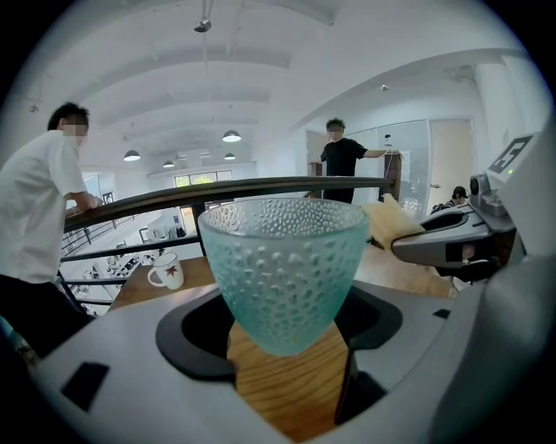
Prompt: I'd like the distance from the camera to pixel (x=383, y=256). Round it.
Response: Approximately 17 inches

Prompt: Please tell me the depth of pixel (x=396, y=266) as seen from the camera. Round it.
Response: Approximately 15 inches

Prompt: Order pixel (x=383, y=255) and pixel (x=223, y=118) by distance to the camera: which is closest?
Response: Pixel (x=383, y=255)

Prompt: Estimate the distance from the camera to pixel (x=393, y=212). Round it.
Response: Approximately 5 inches

Prompt: If I'm looking through this camera, how far away is pixel (x=332, y=168)? Round it.
Response: Approximately 66 inches

Prompt: what is distance between pixel (x=223, y=118) and pixel (x=383, y=255)
Round it.
Response: Approximately 196 inches

Prompt: Check whether the distance from the camera to pixel (x=216, y=263) exceeds 6 inches. (yes/no)
Response: No

